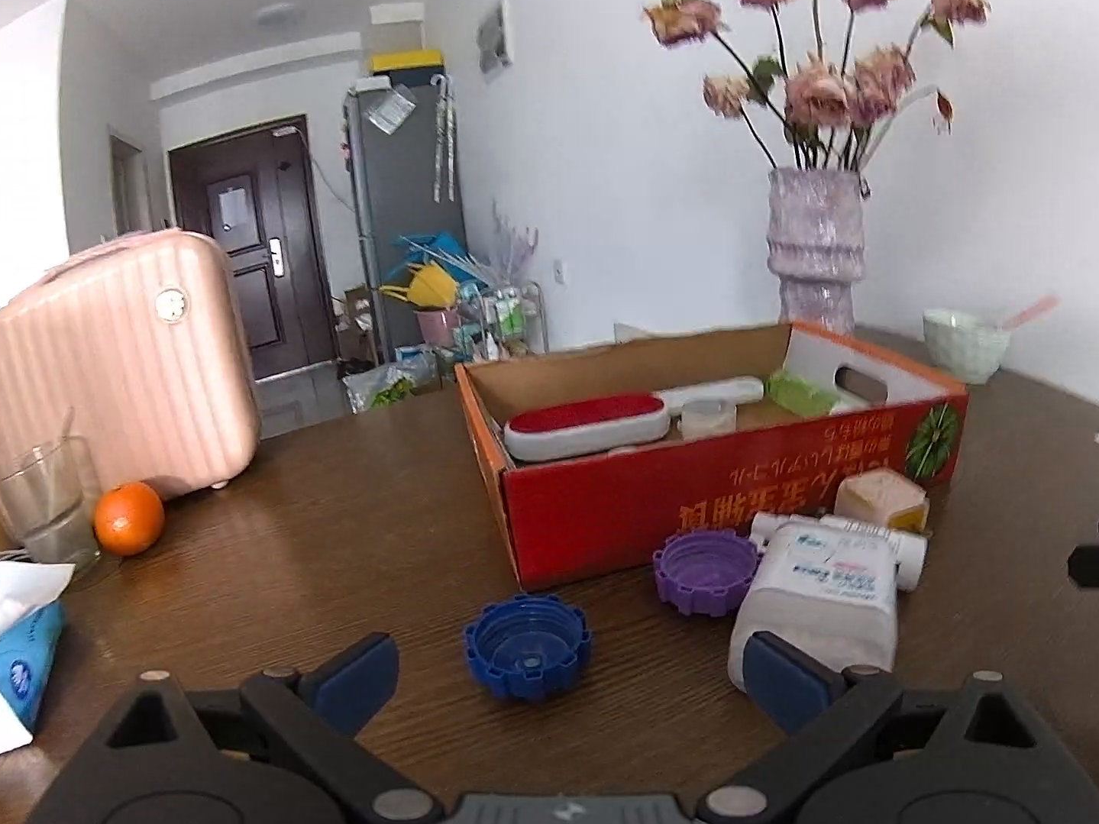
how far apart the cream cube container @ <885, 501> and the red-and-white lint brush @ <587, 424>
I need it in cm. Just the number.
22.5
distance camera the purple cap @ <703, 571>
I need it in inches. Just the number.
10.8
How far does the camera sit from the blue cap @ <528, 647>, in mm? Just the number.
240
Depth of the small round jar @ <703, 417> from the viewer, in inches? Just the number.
17.0
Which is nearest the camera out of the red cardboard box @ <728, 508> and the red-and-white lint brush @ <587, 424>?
red cardboard box
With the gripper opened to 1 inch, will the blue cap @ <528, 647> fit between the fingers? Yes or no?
No.
